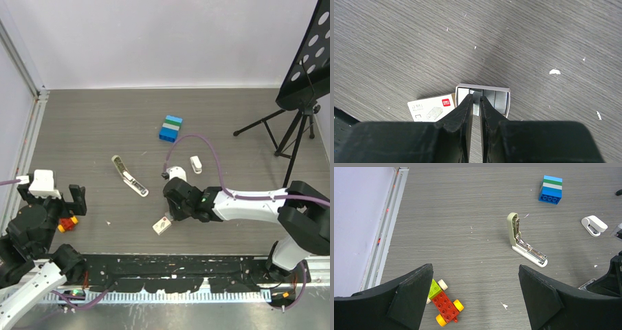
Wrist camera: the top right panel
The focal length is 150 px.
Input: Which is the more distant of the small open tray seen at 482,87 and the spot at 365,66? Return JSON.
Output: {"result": "spot at 365,66"}
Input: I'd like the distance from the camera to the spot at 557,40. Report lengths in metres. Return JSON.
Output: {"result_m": 0.137}
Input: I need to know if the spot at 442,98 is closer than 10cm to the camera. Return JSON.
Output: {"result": false}
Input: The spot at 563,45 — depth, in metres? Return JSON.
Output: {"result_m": 0.137}
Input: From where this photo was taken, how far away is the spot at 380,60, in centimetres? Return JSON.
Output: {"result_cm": 17.6}
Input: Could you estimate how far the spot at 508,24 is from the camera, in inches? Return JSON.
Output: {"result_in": 5.6}
